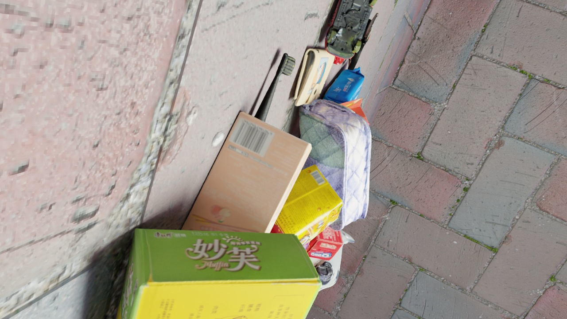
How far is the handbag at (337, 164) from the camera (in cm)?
66.8
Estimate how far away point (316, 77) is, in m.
0.604
